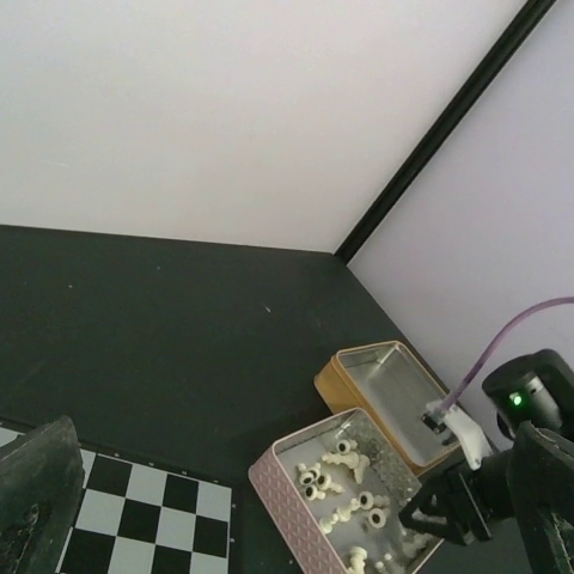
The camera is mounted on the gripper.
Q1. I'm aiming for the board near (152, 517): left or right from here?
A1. left

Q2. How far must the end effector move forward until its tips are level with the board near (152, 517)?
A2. 0.192 m

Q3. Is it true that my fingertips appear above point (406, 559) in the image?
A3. yes

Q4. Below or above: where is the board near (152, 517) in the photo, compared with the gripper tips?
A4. below

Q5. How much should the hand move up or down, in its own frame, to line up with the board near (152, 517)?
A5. down by 0.264 m

